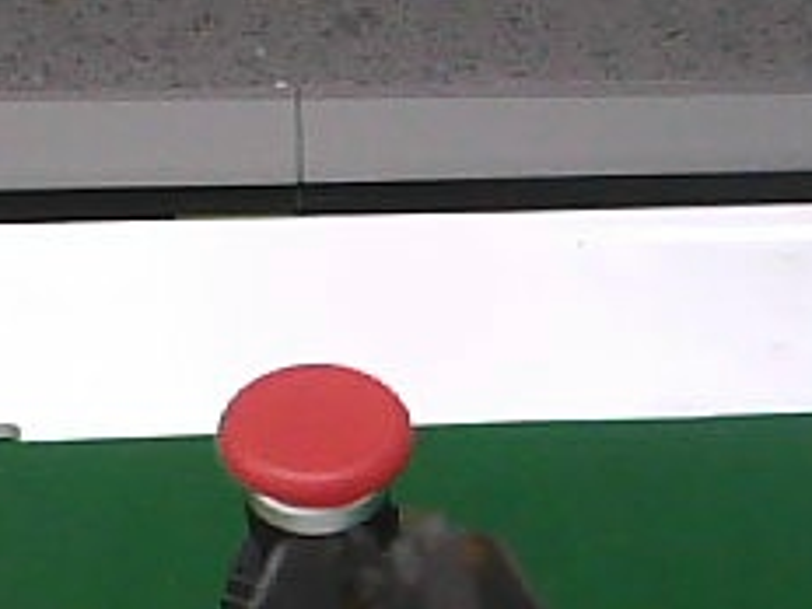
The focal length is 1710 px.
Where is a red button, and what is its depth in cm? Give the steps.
Location: (316, 435)
Opposite edges: (218, 437), (411, 437)
Size in the image = 411 - 218 = 193 px
True size ~ 3.5 cm
Depth = focal length * true size / size in the image = 1710 * 3.5 / 193 = 31.0 cm
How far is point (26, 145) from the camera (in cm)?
61.9
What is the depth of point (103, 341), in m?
0.578
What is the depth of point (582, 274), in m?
0.612
